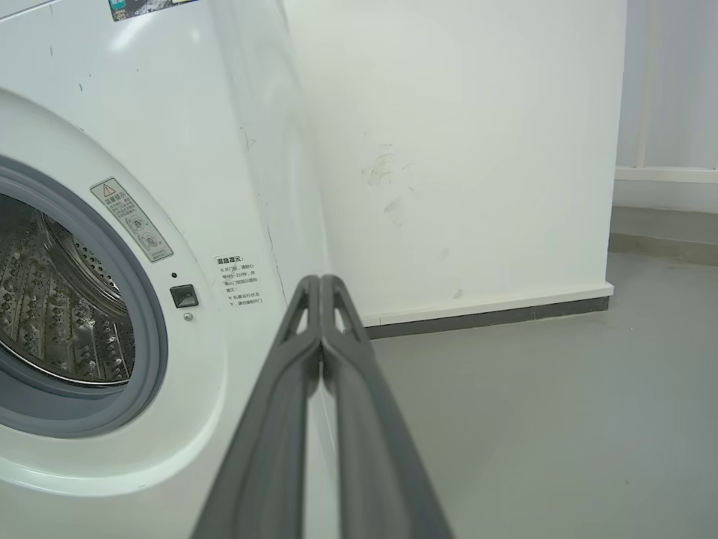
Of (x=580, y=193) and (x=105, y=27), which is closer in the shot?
(x=105, y=27)

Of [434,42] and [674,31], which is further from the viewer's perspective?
[674,31]

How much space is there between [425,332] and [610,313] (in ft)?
1.553

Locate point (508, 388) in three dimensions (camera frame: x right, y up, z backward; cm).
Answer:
(32.1, -25.5, -83.3)

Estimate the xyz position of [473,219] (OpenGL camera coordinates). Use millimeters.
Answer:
(282, 124, -951)

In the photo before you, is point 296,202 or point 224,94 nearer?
point 224,94

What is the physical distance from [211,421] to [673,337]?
101.8 cm

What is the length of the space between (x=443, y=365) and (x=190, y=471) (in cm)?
65.6

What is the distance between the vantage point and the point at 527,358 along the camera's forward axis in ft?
2.983

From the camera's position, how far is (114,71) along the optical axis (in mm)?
243

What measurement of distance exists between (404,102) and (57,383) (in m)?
0.841

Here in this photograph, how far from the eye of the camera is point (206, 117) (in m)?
0.259

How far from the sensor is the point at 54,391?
1.512 feet

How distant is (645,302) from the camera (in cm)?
104.2

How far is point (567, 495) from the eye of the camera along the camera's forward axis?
1.996 ft

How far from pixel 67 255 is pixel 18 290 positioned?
111mm

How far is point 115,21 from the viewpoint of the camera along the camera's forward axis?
23.2cm

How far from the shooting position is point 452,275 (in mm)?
1007

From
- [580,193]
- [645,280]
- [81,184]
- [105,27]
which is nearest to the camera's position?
[105,27]

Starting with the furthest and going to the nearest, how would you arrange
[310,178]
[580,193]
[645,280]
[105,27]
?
[645,280] > [580,193] > [310,178] > [105,27]

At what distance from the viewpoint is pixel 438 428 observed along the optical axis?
0.763m

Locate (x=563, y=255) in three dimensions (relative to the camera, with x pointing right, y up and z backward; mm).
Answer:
(516, 36, -992)

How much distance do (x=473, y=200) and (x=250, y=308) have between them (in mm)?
743
